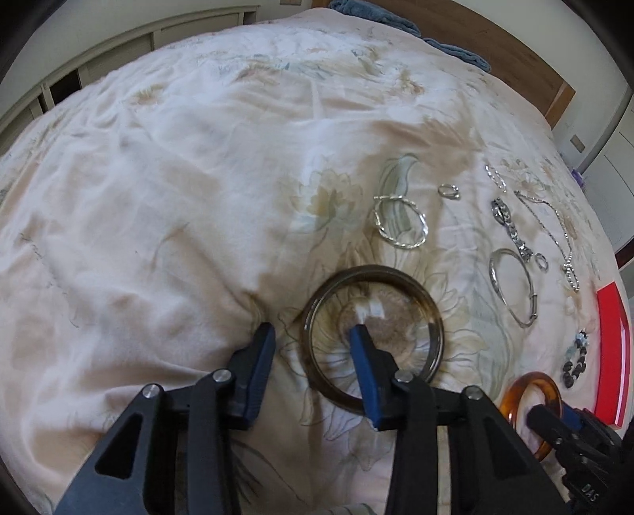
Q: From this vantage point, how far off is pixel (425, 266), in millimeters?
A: About 132 mm from the camera.
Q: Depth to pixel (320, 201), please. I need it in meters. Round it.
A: I'd estimate 0.11 m.
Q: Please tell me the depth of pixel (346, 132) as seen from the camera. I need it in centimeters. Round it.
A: Close to 15 cm.
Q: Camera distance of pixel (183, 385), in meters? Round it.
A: That's 0.07 m.
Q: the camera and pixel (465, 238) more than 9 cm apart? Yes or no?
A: Yes.
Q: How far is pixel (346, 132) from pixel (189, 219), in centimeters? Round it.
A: Roughly 11 cm.
